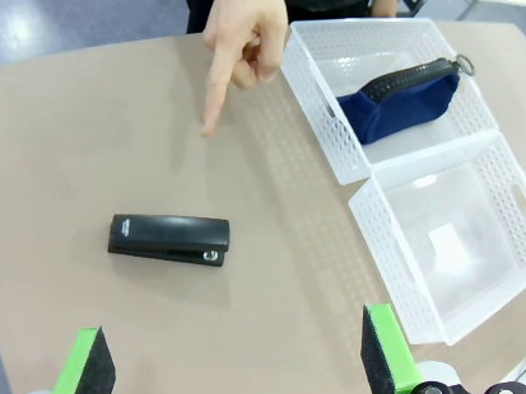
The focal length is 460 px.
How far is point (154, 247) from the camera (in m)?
0.43
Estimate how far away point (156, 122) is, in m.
0.53
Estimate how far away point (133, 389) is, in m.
0.41
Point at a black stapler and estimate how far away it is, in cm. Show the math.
Location: (168, 240)
Edges: (109, 230), (228, 244)
Span in pixels = √((228 - 109)² + (244 - 230)²) = 120 px
True span ≈ 11.3 cm
Distance = focal length · true span / span in pixels = 460 · 11.3 / 120 = 43.3 cm
